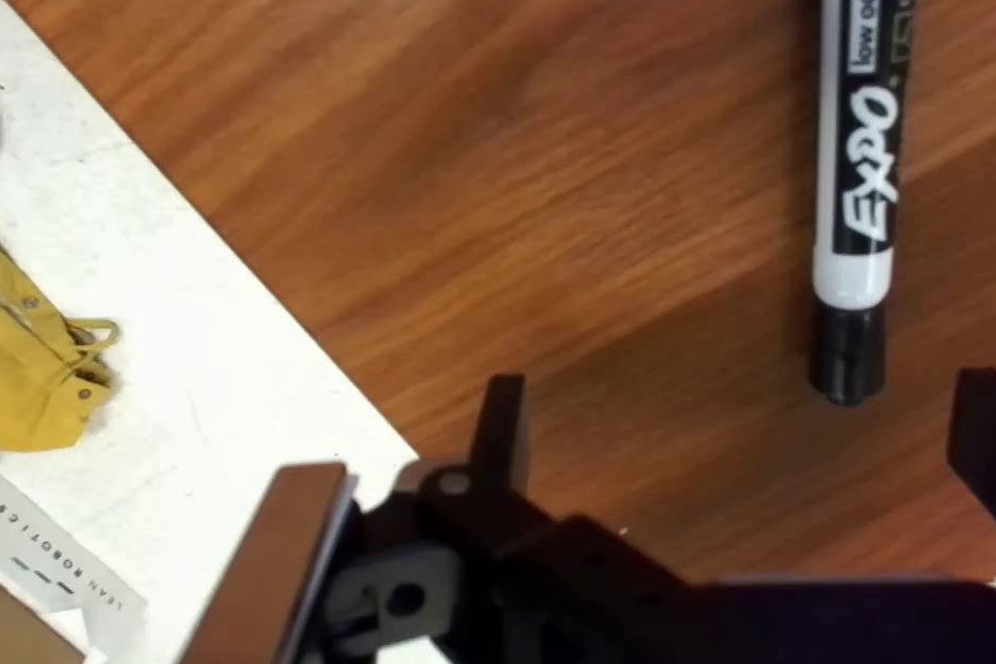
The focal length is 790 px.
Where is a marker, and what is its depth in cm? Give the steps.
Position in the image: (860, 260)
Endpoints: (817, 161), (897, 164)
Size in the image = √((897 - 817)² + (164 - 161)²) = 80 px
Real size ≈ 1.6 cm
Distance from the camera = focal length · real size / size in the image = 790 · 1.6 / 80 = 15.8 cm
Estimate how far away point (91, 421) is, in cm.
114.0
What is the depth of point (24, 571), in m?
1.143
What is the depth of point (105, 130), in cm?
95.3
